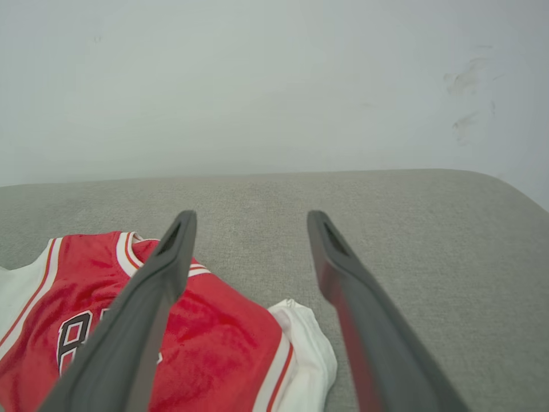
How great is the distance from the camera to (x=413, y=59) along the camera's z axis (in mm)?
552

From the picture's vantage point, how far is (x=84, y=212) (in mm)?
408

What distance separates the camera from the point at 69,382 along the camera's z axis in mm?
49

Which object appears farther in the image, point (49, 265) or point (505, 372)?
point (49, 265)

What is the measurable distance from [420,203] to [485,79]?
371 mm

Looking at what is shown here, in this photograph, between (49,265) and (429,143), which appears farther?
(429,143)

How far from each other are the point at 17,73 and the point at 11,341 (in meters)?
0.668

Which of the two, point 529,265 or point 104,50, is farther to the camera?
point 104,50

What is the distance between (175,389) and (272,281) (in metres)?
0.125

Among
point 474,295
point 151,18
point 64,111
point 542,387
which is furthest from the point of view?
point 64,111

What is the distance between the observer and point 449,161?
0.662m

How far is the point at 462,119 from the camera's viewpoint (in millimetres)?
611

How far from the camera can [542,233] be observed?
343mm

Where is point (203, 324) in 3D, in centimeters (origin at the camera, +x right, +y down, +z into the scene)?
(-5.9, 9.9, 22.7)

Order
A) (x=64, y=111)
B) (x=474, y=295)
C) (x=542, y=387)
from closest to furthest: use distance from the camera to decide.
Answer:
(x=542, y=387) → (x=474, y=295) → (x=64, y=111)

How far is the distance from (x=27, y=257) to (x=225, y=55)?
1.604ft

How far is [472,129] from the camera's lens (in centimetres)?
62.1

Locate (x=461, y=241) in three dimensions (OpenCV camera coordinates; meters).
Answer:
(0.209, 0.039, 0.328)

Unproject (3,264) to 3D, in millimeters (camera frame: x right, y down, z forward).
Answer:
(-344, 75, 314)

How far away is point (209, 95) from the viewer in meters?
0.597

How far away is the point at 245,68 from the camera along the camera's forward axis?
1.859ft

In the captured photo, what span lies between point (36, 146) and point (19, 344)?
2.232 ft
